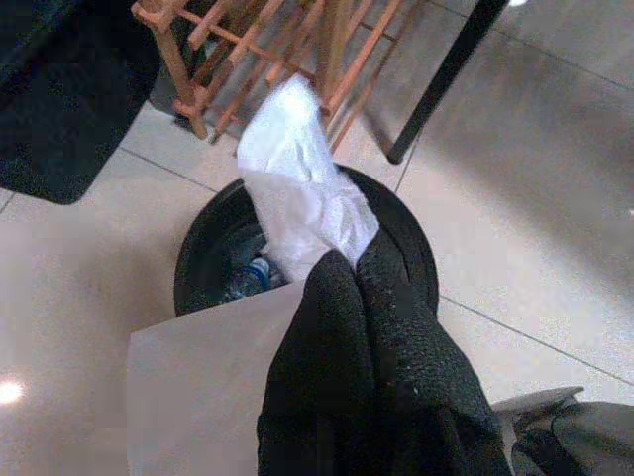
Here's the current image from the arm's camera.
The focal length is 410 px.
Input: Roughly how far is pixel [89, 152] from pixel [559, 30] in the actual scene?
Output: Around 910 millimeters.
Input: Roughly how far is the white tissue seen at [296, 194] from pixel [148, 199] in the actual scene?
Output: Around 572 millimeters.
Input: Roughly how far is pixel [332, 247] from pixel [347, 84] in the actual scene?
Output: Around 368 millimeters.
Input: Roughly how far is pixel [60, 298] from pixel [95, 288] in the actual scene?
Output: Around 49 millimeters.
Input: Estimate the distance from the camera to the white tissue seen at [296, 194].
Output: Maybe 117 millimeters.
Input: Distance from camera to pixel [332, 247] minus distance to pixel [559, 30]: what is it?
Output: Just about -713 millimeters.
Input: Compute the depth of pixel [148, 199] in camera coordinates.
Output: Pixel [148, 199] sits about 625 millimeters away.
